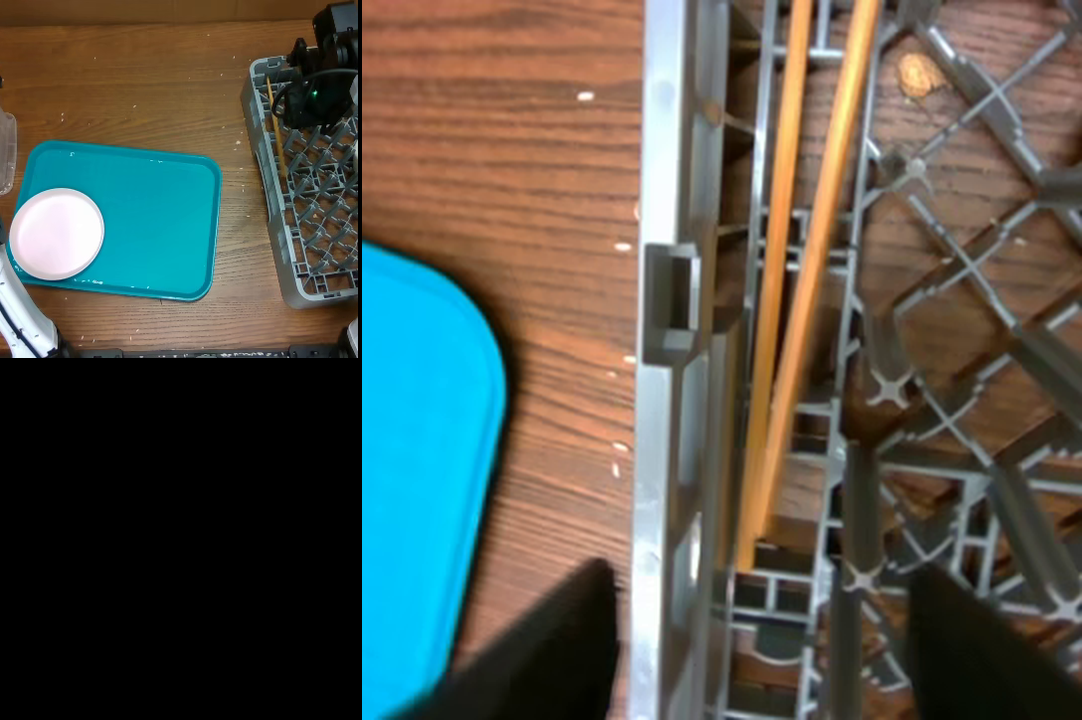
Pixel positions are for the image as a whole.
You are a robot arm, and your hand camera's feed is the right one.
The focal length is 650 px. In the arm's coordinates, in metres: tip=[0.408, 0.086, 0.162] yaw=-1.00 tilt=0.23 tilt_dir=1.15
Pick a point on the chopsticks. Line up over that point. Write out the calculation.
Chopsticks: at (806, 282)
Going straight down, the gripper lands at: (814, 352)
Error right in the picture ~ -0.002 m
Error up in the picture ~ 0.028 m
Picture right, in the arm's axes = (cos(yaw), sin(yaw)) = (cos(-1.00), sin(-1.00)) = (0.540, -0.841)
Picture up, in the arm's axes = (-sin(yaw), cos(yaw)) = (0.841, 0.540)
Move = error right * picture right + error up * picture up = -0.002 * (0.540, -0.841) + 0.028 * (0.841, 0.540) = (0.022, 0.017) m
Goal = tip + move = (0.408, 0.086) + (0.022, 0.017) = (0.430, 0.103) m
Distance to move = sqrt(0.022**2 + 0.017**2) = 0.028 m
Lined up before the move (within 0.02 m)? 0.028 >= 0.02, so no
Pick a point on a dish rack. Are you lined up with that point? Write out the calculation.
Dish rack: at (663, 403)
Going straight down, the gripper lands at: (814, 352)
Error right in the picture ~ -0.033 m
Error up in the picture ~ 0.007 m, ignoring height (the point only appears below the landing spot because of the viewpoint)
Picture right, in the arm's axes = (cos(yaw), sin(yaw)) = (cos(-1.00), sin(-1.00)) = (0.540, -0.841)
Picture up, in the arm's axes = (-sin(yaw), cos(yaw)) = (0.841, 0.540)
Move = error right * picture right + error up * picture up = -0.033 * (0.540, -0.841) + 0.007 * (0.841, 0.540) = (-0.012, 0.032) m
Goal = tip + move = (0.408, 0.086) + (-0.012, 0.032) = (0.396, 0.118) m
Distance to move = sqrt((-0.012)**2 + 0.032**2) = 0.034 m
Lined up (within 0.02 m)? 0.034 >= 0.02, so no
